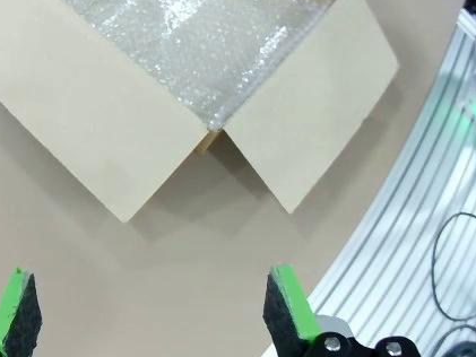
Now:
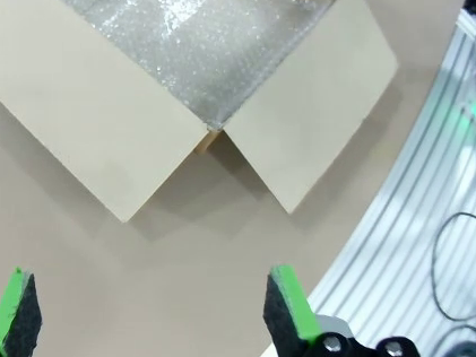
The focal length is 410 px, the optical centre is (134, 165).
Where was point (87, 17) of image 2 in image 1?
[87, 17]
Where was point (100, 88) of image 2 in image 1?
[99, 88]
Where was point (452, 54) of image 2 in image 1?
[453, 54]
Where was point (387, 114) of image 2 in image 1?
[387, 114]
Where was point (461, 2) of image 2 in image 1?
[462, 2]
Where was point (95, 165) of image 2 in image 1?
[95, 165]
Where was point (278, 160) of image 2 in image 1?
[279, 160]
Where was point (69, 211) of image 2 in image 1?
[69, 211]
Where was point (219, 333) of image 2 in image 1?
[220, 334]
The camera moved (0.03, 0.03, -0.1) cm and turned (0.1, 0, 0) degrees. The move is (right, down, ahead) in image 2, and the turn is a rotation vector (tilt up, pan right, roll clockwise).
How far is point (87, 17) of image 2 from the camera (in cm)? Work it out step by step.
Match in image 1: (87, 17)
Lens distortion: too large to triangulate
Depth ≈ 48.8 cm
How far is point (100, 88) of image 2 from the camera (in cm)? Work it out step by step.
Match in image 1: (99, 88)
Lens distortion: small
Without the rotation = (99, 88) rotated by (-0.1, 0, 0) degrees = (99, 89)
Disparity in x = 99 − 100 = -1 px, too small to triangulate
Depth ≈ 38.9 cm
